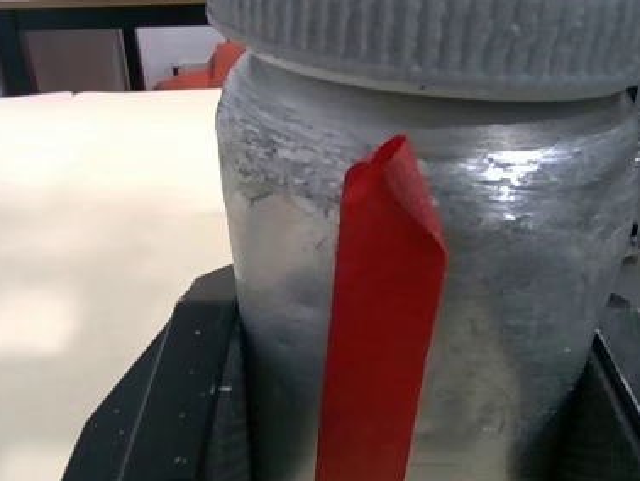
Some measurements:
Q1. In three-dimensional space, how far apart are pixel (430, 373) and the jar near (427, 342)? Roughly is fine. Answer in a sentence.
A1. I get 4 mm.

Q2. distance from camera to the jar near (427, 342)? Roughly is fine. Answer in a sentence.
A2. Its depth is about 61 mm.

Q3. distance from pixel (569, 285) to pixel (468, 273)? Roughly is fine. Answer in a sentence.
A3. My estimate is 11 mm.

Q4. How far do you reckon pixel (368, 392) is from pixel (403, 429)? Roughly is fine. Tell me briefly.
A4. Approximately 6 mm.

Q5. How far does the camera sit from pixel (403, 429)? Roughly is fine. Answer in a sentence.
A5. I'd estimate 65 mm.

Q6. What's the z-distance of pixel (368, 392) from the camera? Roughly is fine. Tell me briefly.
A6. About 63 mm from the camera.

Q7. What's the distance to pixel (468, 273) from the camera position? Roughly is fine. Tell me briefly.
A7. Roughly 60 mm from the viewpoint.

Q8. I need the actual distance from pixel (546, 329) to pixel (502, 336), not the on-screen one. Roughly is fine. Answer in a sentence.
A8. My estimate is 5 mm.

